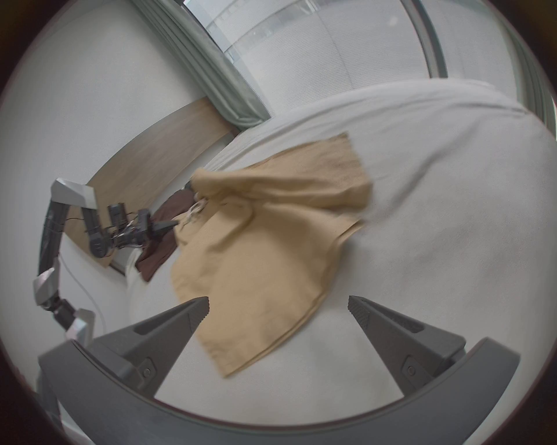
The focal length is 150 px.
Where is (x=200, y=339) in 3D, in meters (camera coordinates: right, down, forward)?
(-0.097, 0.144, 0.143)

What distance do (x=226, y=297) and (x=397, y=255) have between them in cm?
18.9

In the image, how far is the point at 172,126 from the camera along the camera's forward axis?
81.0cm

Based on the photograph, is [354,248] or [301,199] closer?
[354,248]

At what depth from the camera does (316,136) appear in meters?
0.342

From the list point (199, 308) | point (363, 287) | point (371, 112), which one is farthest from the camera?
point (371, 112)

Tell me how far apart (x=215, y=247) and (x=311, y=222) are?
0.154 m

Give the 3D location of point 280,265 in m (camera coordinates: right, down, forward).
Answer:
(0.002, 0.048, 0.164)

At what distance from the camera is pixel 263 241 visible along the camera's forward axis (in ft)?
0.656

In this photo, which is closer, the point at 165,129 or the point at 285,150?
the point at 285,150

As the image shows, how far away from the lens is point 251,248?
0.204 metres

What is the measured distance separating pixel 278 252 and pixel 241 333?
0.098 metres

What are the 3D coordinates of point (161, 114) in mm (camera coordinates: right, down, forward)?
(-852, -786, 763)

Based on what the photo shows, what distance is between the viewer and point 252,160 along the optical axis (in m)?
0.467

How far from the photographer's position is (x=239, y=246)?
22.0 centimetres

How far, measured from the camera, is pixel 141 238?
0.306m

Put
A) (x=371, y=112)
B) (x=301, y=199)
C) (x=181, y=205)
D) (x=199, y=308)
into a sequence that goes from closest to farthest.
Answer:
(x=199, y=308)
(x=301, y=199)
(x=371, y=112)
(x=181, y=205)

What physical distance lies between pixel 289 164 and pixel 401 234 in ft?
0.825

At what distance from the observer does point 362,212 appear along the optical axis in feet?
0.483

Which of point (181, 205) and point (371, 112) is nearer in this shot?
point (371, 112)

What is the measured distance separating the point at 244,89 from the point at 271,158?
3.485 feet

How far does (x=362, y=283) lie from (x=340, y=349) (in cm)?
5.5

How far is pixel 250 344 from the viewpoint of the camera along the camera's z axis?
0.118 metres
